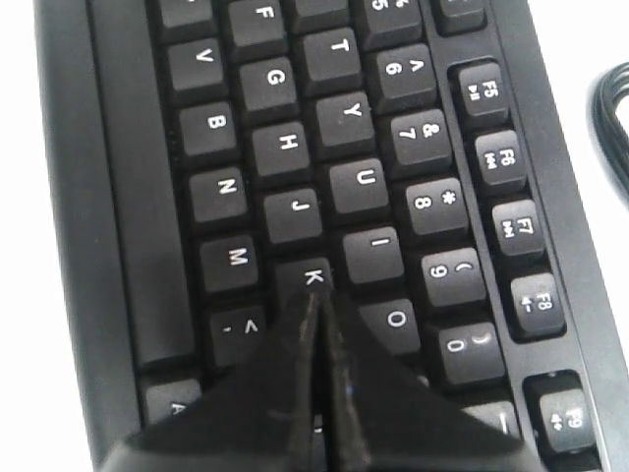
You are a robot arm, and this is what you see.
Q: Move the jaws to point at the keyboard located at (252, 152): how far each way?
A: 0.018 m left, then 0.043 m up
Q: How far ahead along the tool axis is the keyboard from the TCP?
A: around 0.030 m
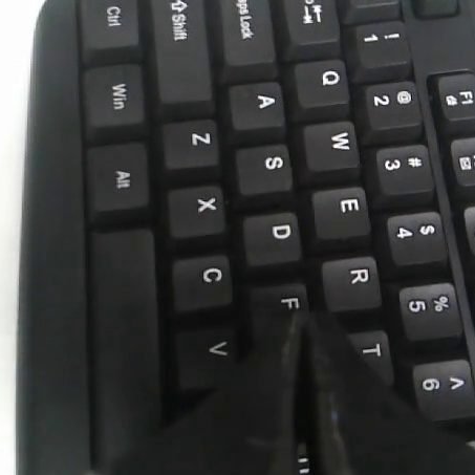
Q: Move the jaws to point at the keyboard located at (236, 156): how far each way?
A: 0.018 m left, then 0.043 m up
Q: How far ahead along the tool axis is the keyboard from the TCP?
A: around 0.037 m
